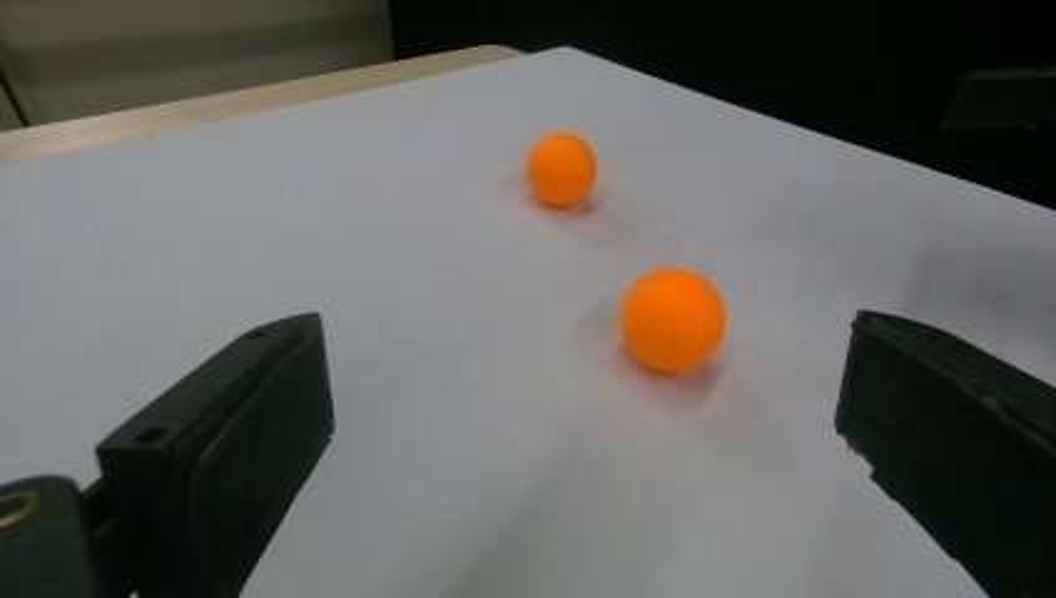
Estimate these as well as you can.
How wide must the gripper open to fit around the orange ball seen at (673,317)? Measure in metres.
The orange ball seen at (673,317) is approximately 0.037 m in width.
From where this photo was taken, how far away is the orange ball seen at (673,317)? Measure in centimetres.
In camera coordinates, the orange ball seen at (673,317) has a depth of 19.4 cm.
